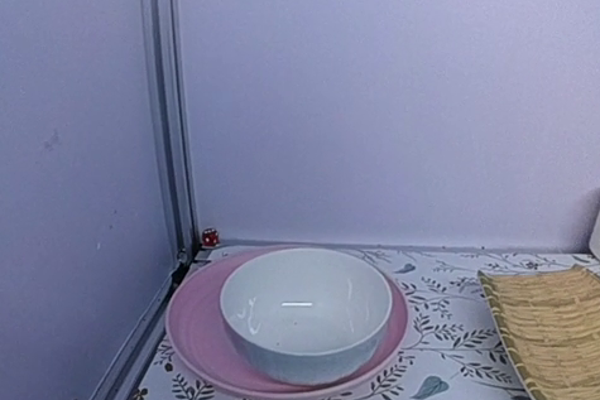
Is the pink plate at 195,329 to the left or right of the white bowl at 305,311 in the image?
Left.
With an aperture of 20 cm, is the gripper wide enough for the white bowl at 305,311? Answer yes or no.
Yes.
Would a person carrying the white bowl at 305,311 over to the oblong woven bamboo tray at 594,358 have to move it toward the right or the left side of the photo?
Right.
